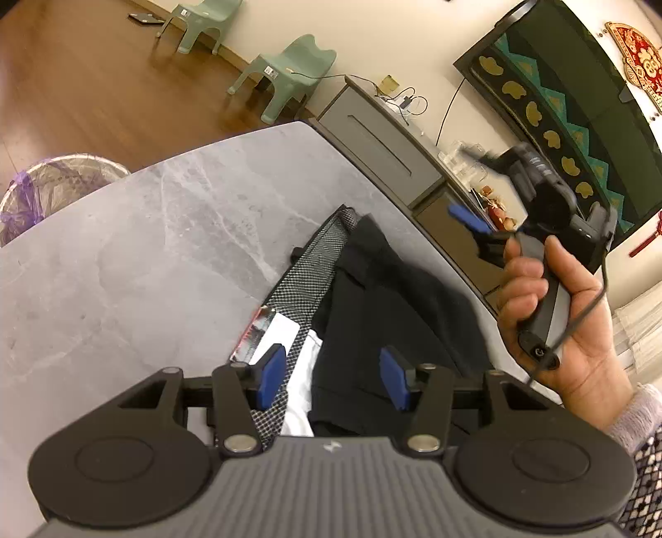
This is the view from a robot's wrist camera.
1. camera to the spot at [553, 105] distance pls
103.6 centimeters
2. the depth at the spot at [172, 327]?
18.8 centimeters
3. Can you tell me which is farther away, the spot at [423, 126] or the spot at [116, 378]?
The spot at [423, 126]
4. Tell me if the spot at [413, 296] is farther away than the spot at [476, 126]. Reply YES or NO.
NO
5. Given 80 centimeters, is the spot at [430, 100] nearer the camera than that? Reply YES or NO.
NO
